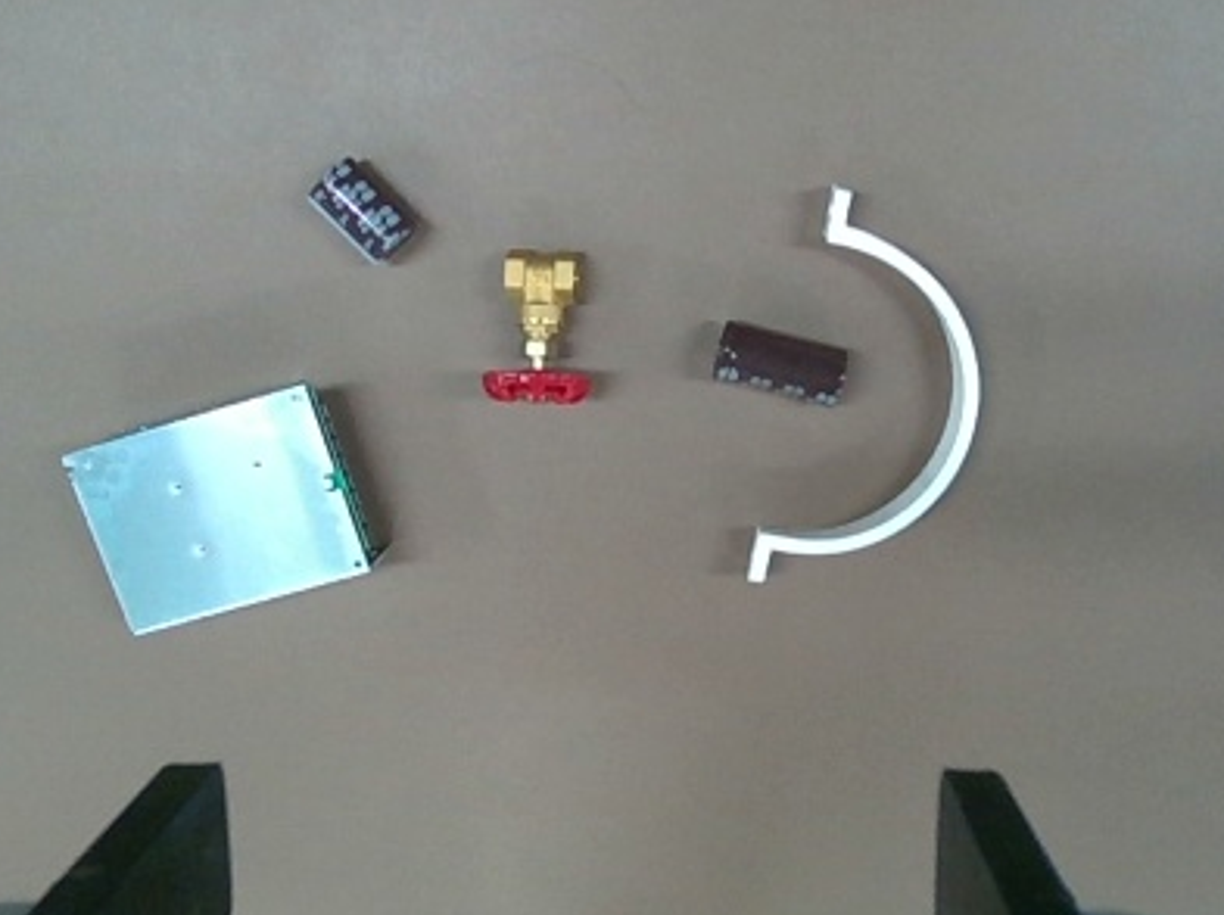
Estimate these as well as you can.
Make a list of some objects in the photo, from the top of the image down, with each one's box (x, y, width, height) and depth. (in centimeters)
1. white curved handle: [747, 187, 234, 395], 59.0 cm
2. brass valve: [505, 249, 77, 121], 58.1 cm
3. silver metal box: [62, 386, 318, 249], 59.1 cm

